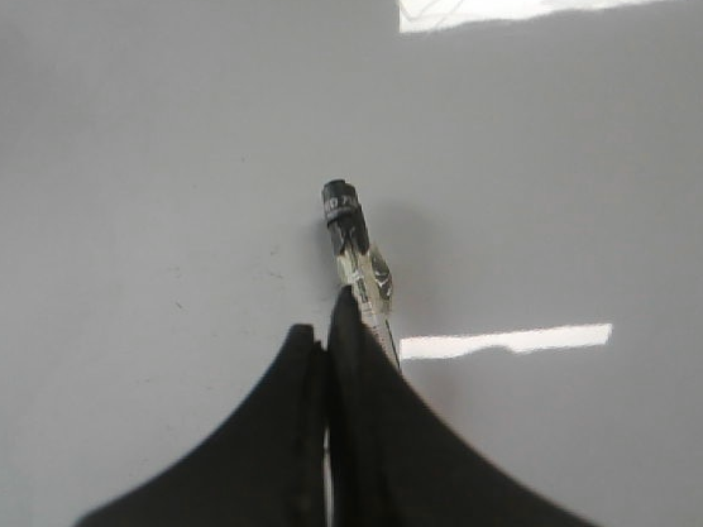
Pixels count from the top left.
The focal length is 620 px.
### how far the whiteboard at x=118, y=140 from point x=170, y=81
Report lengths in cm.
4.9 cm.

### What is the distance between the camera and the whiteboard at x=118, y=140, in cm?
37.3 cm.

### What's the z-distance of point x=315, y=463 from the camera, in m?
0.077 m.

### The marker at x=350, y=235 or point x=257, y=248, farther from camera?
Point x=257, y=248.

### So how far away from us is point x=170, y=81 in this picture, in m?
0.380 m.

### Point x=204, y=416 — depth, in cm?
34.1 cm.

